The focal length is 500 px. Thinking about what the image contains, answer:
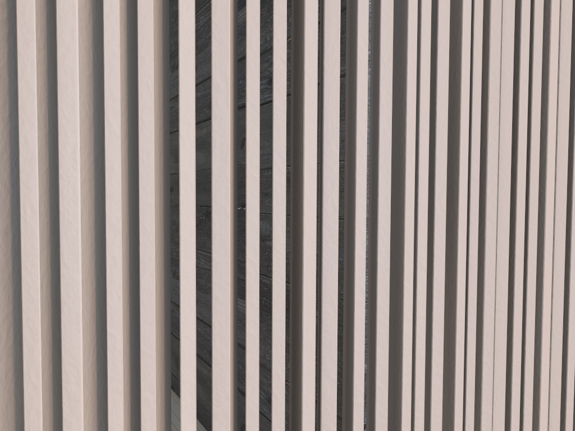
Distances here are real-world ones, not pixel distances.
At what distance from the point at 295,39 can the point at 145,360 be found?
1.09ft

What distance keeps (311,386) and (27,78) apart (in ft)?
1.17

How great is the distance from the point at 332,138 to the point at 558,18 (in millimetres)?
391

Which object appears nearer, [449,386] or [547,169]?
[449,386]

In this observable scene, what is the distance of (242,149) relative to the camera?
172cm

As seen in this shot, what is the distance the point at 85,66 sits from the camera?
1.24ft

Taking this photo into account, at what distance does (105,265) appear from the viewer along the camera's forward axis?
1.38ft

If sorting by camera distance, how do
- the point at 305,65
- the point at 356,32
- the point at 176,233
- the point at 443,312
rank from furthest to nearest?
the point at 176,233 > the point at 443,312 > the point at 356,32 > the point at 305,65

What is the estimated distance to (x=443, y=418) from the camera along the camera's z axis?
0.61 m

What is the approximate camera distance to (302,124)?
471 mm

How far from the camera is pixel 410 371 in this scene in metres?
0.54

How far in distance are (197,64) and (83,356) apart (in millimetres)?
1892

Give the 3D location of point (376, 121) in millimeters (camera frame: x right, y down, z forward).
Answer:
(94, -100, 528)

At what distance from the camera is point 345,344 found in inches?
21.8

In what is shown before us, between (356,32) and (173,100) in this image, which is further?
(173,100)

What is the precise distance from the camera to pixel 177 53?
7.66 ft

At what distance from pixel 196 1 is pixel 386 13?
71.0 inches

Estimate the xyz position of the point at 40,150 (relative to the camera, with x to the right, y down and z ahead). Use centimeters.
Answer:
(-18, -5, 36)

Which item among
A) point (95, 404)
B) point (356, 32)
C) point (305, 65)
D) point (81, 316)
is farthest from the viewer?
point (356, 32)

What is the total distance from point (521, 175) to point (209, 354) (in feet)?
5.43

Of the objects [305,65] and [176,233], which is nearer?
[305,65]

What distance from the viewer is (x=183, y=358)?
416mm

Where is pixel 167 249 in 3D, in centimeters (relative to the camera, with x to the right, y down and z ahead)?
(-11, 3, 45)
